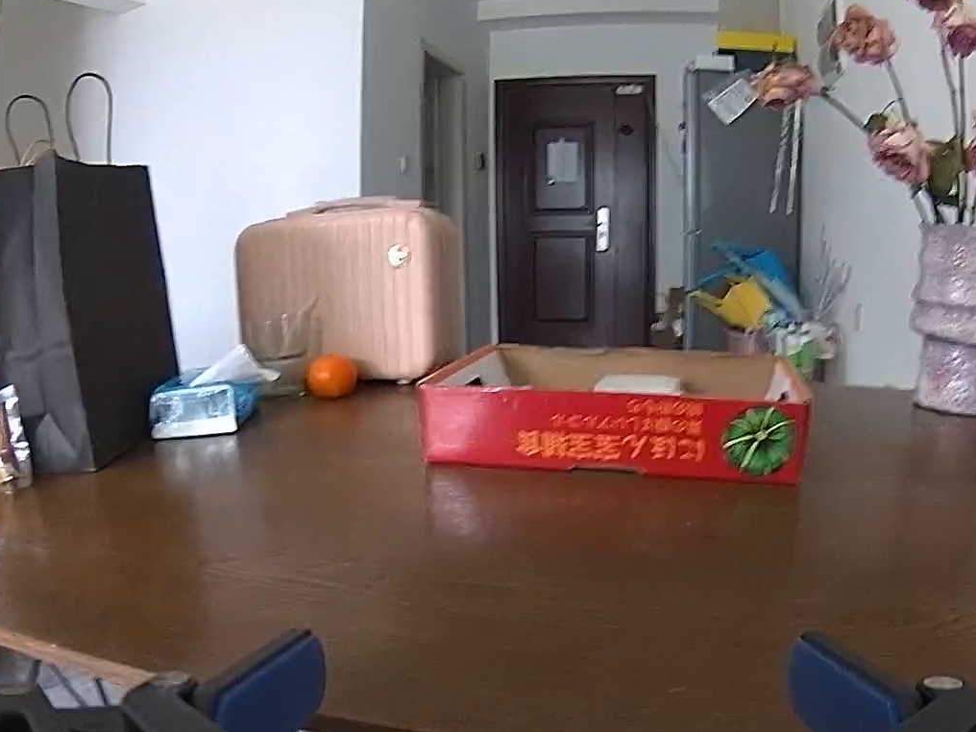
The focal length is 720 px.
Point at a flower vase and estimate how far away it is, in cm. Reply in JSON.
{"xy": [965, 271], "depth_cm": 73.9}
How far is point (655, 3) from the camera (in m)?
4.042
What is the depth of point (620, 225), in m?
4.892
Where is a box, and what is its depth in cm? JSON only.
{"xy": [500, 405], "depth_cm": 58.4}
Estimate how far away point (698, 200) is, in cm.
316.5
